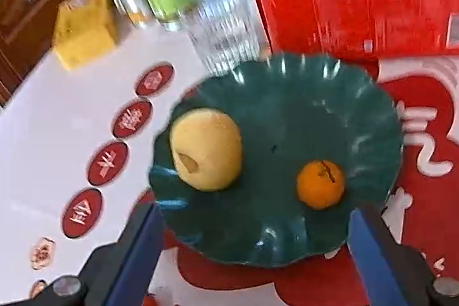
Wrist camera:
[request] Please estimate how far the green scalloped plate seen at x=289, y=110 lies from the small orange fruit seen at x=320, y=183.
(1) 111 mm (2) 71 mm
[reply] 1
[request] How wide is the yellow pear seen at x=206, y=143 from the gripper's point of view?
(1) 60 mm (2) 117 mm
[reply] 1
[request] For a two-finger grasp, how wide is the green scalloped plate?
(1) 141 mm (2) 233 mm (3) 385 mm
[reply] 2
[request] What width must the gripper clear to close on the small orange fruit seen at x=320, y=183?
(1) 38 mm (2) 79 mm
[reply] 1
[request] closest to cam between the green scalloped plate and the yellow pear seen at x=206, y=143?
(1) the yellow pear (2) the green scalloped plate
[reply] 1
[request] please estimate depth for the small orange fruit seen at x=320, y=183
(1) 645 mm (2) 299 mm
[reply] 2
